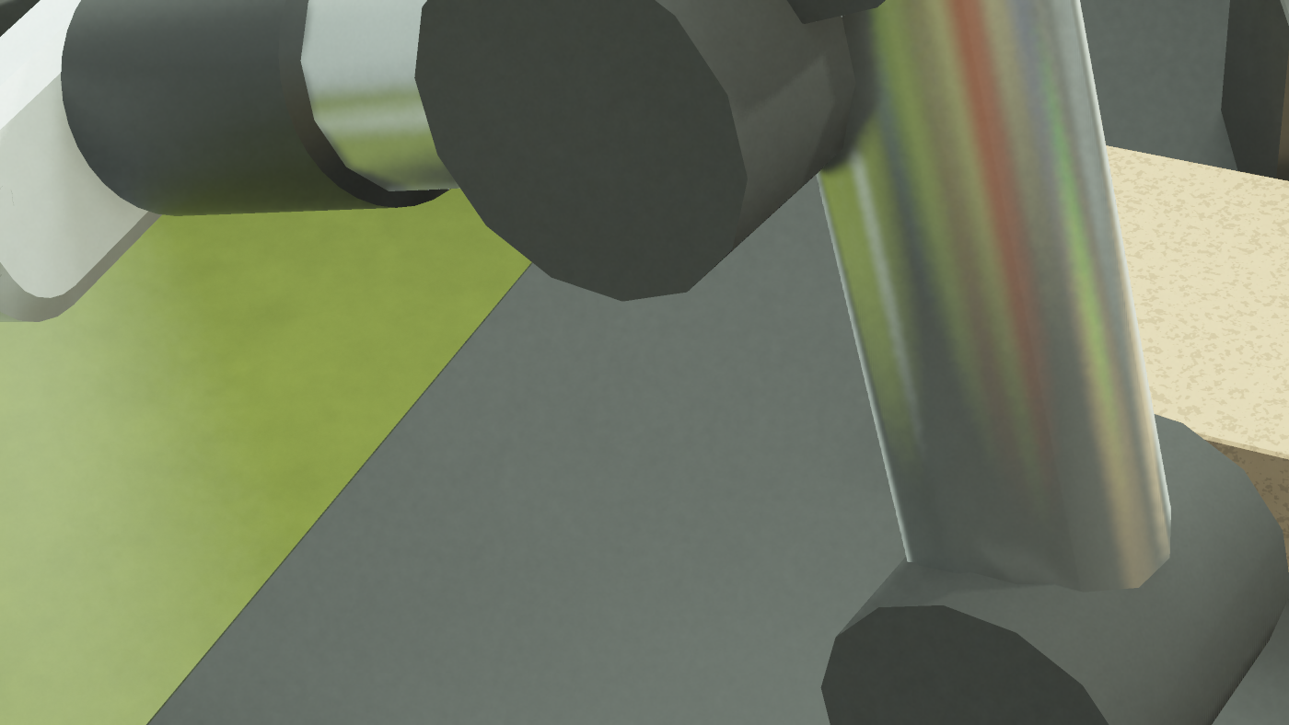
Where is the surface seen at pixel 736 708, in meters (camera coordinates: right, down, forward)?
(0.022, 0.083, 0.637)

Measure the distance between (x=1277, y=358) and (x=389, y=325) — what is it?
135.3 cm

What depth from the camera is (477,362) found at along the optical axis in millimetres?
758

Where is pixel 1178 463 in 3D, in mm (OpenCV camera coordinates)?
(95, 18, 477)

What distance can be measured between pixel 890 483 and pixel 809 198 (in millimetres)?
362

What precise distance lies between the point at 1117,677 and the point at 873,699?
46mm

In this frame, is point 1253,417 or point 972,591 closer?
point 972,591

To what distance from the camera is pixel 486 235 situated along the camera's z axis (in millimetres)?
2078

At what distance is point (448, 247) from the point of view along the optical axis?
2066mm

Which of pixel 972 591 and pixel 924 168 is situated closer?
pixel 924 168

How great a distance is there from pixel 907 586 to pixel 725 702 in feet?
0.61

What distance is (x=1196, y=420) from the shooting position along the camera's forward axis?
658 millimetres

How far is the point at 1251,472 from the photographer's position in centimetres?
65.2

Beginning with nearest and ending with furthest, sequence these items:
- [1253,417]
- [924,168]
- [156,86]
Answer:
[924,168] < [156,86] < [1253,417]

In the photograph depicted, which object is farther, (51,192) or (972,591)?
(51,192)

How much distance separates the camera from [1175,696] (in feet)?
1.49

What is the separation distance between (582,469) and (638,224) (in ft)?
1.02

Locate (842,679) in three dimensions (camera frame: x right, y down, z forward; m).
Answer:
(0.035, 0.056, 0.470)

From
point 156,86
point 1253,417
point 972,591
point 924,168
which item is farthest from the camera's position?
point 1253,417

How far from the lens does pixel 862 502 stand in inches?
27.47

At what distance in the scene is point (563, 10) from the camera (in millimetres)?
393

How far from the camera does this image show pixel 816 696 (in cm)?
63.9

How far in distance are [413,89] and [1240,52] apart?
43.0 cm
